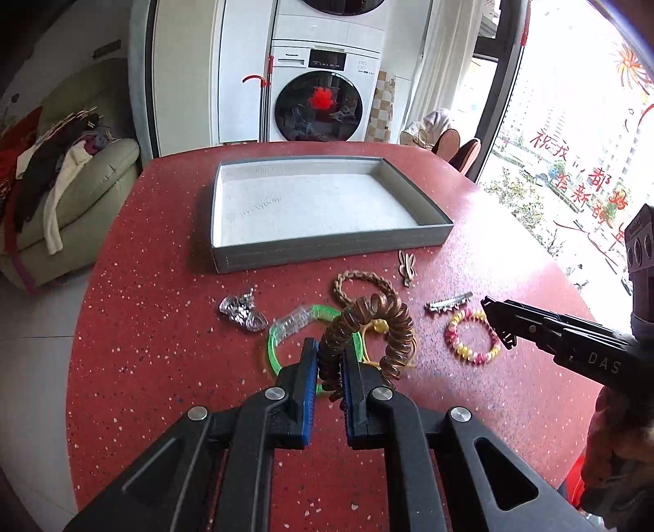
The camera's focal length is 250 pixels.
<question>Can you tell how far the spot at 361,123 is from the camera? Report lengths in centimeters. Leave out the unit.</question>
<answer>128.8</answer>
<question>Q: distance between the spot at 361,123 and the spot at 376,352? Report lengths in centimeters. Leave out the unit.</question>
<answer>147.4</answer>
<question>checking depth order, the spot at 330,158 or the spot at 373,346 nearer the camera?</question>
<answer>spot at 373,346</answer>
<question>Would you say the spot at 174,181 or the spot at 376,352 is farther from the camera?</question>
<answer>spot at 174,181</answer>
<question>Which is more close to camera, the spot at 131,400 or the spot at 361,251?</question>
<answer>spot at 131,400</answer>
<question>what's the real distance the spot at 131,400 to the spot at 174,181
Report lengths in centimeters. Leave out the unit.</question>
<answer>37.5</answer>
